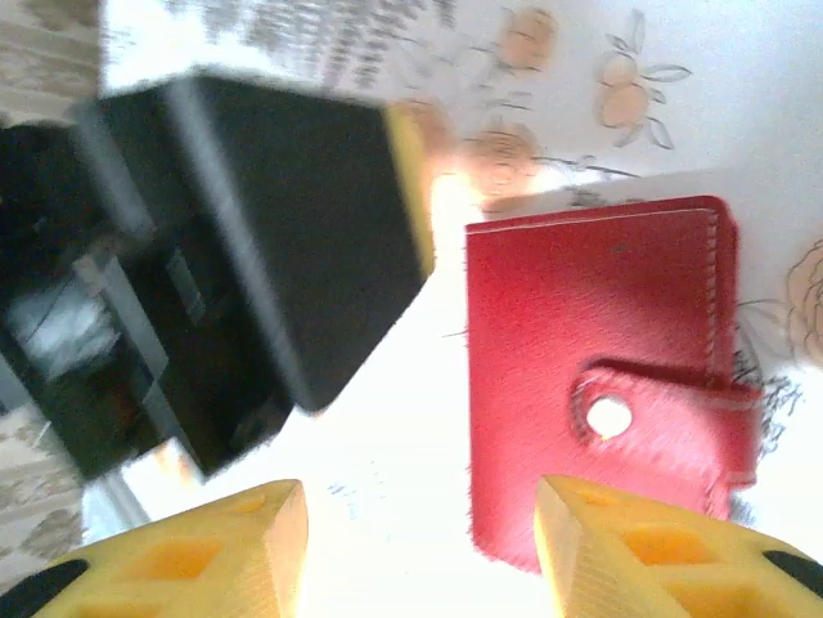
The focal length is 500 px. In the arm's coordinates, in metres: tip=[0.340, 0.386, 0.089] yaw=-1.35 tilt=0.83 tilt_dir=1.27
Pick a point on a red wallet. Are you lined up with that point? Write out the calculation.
Red wallet: pixel (598, 303)
Spot straight below the gripper: (567, 429)
Error right in the image: about 0.008 m
Error up in the image: about 0.034 m
Image right, in the arm's axes = (cos(yaw), sin(yaw)) = (cos(-1.35), sin(-1.35)) = (0.219, -0.976)
Image up, in the arm's axes = (-sin(yaw), cos(yaw)) = (0.976, 0.219)
Move = error right * image right + error up * image up = 0.008 * (0.219, -0.976) + 0.034 * (0.976, 0.219) = (0.035, 0.000) m
New position = tip + move = (0.340, 0.386) + (0.035, 0.000) = (0.375, 0.386) m
Distance to move = sqrt(0.035^2 + 0.000^2) = 0.035 m
Lined up (within 0.02 m)? 0.035 >= 0.02, so no
